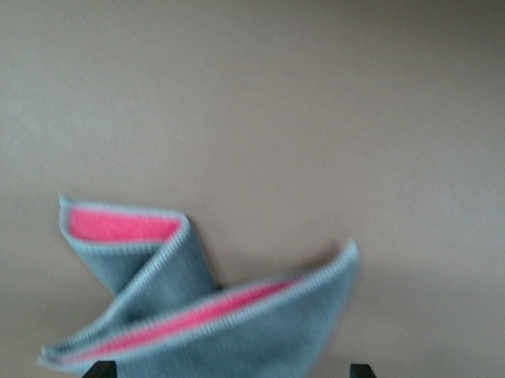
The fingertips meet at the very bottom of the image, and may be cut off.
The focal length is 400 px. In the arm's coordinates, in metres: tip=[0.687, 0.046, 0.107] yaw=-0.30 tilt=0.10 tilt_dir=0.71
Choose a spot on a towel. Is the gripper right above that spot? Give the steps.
Towel: pixel (210, 328)
Going straight down, the gripper lands at: (237, 318)
Offset right in the picture: about -0.017 m
Offset up in the picture: about -0.004 m
Picture right, in the arm's axes = (cos(yaw), sin(yaw)) = (cos(-0.30), sin(-0.30)) = (0.955, -0.296)
Picture up, in the arm's axes = (-sin(yaw), cos(yaw)) = (0.296, 0.955)
Move = offset right * picture right + offset up * picture up = -0.017 * (0.955, -0.296) + (-0.004) * (0.296, 0.955) = (-0.017, 0.001) m
Goal = tip + move = (0.687, 0.046) + (-0.017, 0.001) = (0.670, 0.047) m
Length of the move = sqrt((-0.017)^2 + 0.001^2) = 0.017 m
Lined up (within 0.02 m)? 0.017 < 0.02, so yes
